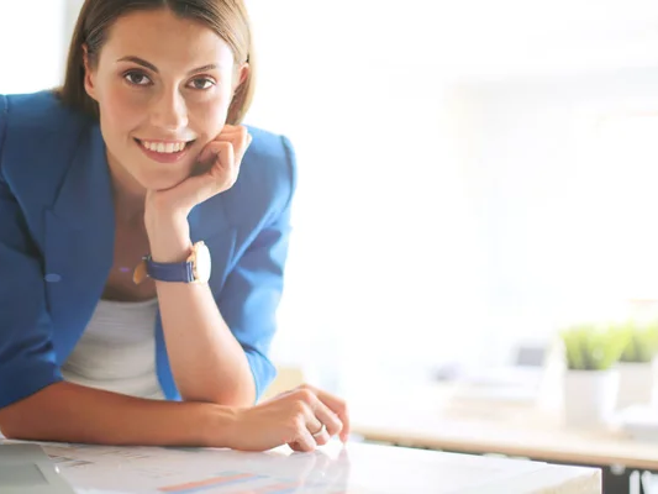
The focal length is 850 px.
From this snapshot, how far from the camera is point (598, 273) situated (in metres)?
7.08

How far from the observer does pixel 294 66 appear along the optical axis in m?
5.63

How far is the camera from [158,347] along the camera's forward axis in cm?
128

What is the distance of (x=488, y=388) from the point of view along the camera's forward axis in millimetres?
3079

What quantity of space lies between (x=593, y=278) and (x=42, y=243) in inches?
255

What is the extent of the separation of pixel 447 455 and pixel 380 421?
1.34 metres

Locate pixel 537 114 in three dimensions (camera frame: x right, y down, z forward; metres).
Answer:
(1.83, -1.17, 7.49)

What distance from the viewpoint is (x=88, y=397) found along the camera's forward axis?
3.67 ft

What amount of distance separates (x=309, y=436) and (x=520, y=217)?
22.0ft

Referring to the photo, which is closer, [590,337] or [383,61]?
[590,337]

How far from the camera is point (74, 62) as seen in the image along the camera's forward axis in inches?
48.7

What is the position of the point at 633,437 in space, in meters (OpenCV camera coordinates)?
(0.78, 0.49, 2.18)

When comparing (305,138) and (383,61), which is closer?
(305,138)

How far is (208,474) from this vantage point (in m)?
0.87

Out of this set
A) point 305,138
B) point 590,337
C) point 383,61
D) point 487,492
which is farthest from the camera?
point 383,61

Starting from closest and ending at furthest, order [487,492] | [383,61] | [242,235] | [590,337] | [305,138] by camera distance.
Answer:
[487,492]
[242,235]
[590,337]
[305,138]
[383,61]

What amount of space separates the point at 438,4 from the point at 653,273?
285 centimetres

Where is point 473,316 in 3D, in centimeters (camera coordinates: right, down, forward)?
(131, 63, 773)

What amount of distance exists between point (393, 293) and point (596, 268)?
1722 mm

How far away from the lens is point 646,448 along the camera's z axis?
2.04 meters

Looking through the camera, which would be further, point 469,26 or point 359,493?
point 469,26

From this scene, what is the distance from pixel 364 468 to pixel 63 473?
32 cm

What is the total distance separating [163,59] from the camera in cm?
106
